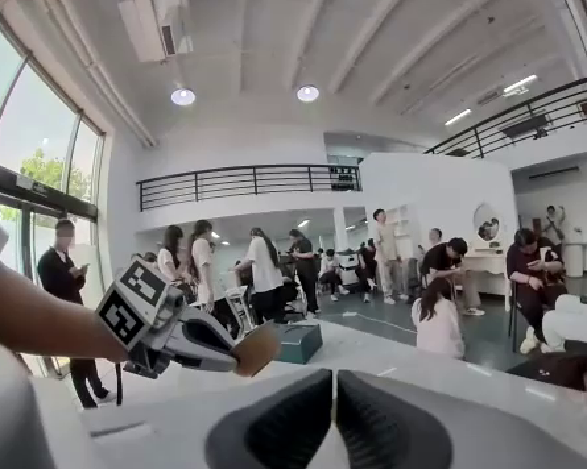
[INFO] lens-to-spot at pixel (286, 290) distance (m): 3.31
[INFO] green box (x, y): (301, 341)
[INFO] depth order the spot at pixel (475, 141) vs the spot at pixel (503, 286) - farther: spot at pixel (475, 141)
